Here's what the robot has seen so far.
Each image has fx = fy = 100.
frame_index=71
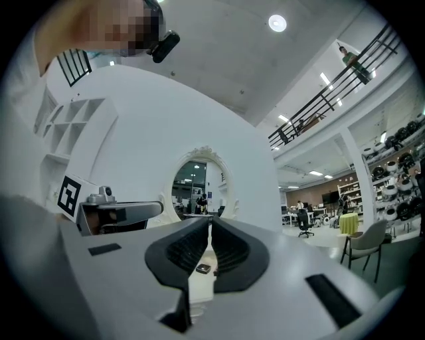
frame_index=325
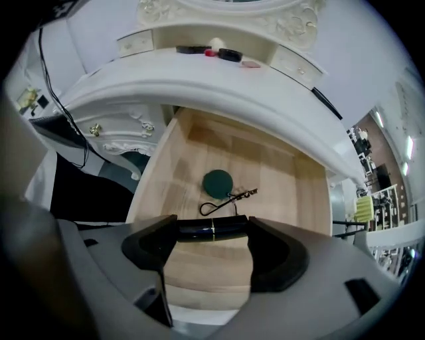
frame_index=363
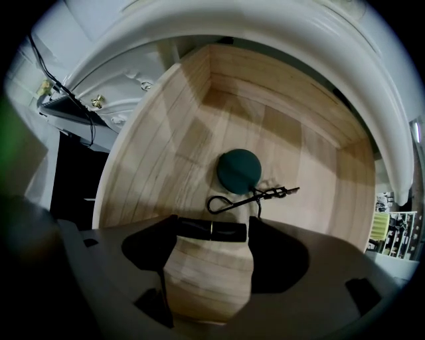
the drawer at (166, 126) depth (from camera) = 0.3 feet
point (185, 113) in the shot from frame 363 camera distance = 0.4 feet
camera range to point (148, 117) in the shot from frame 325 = 0.5 feet
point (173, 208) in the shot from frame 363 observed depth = 0.4 feet
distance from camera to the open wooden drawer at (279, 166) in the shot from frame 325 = 0.7 feet
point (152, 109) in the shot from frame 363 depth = 0.2 feet
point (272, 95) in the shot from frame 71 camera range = 10.1 feet
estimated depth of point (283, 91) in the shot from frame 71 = 8.9 feet
